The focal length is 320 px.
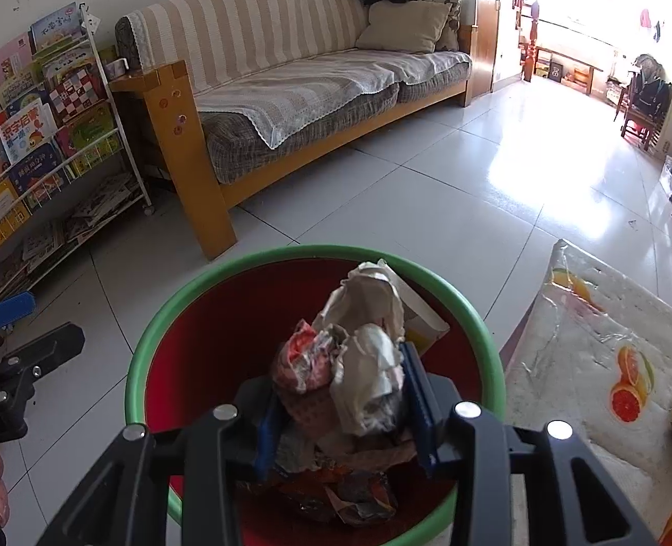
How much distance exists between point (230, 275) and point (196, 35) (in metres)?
1.238

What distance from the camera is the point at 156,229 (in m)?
1.066

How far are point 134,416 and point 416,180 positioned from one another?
3.861 ft

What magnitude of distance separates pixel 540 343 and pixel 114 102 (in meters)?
1.298

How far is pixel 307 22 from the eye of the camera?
1213mm

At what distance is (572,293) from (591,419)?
12.3 cm

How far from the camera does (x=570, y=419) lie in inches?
6.41

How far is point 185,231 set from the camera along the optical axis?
40.85 inches

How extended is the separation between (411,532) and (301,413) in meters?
0.099

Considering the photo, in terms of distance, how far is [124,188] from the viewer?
42.19 inches

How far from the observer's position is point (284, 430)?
91mm

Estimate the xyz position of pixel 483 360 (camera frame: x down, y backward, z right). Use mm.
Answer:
(53, -171, 88)

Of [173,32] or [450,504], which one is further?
[173,32]

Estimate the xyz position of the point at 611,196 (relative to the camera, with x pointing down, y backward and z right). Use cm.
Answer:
(-38.1, -108.9, 136.2)

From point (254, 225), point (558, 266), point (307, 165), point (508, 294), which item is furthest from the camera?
point (307, 165)

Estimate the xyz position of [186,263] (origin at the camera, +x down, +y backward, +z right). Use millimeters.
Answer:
(-29, -929, -478)

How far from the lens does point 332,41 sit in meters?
1.374

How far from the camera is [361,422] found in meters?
0.080

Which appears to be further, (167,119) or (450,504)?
(167,119)

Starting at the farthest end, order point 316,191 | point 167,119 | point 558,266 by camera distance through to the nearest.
point 316,191, point 167,119, point 558,266

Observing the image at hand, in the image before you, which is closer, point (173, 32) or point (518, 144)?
point (173, 32)

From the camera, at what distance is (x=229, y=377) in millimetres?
278

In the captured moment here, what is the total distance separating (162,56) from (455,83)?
149.2 cm
